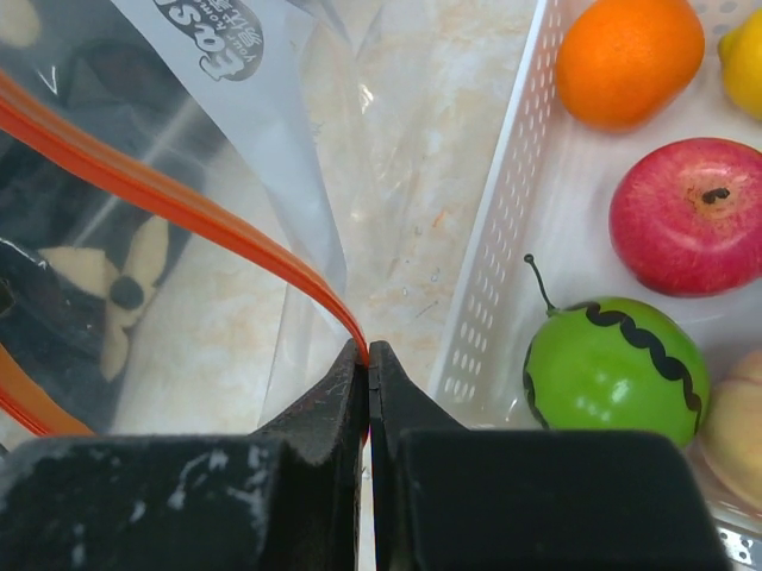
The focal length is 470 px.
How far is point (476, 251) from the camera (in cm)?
24.0
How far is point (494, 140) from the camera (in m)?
0.347
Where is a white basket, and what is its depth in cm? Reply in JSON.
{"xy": [556, 171], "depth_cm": 31.9}
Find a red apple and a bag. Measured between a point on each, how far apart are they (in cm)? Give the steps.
Red apple: at (686, 207), depth ≈ 21.9 cm
Bag: at (188, 142), depth ≈ 43.2 cm
Offset across the image ≈ 33.9 cm
Depth offset = 43.2 − 21.9 = 21.3 cm
Total distance = √(offset across the image² + depth offset²) = √(33.9² + 21.3²) = 40.0 cm
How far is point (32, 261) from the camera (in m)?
0.372
